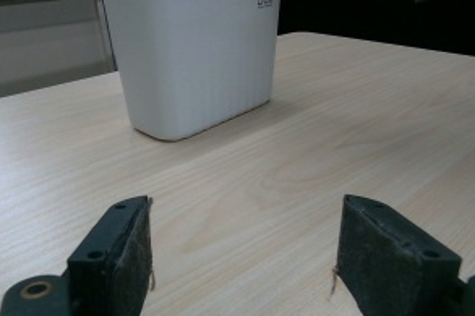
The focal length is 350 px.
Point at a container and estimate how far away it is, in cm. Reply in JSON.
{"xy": [192, 44], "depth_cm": 25.3}
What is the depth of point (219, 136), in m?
0.296
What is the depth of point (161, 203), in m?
0.220
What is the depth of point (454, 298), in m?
0.068
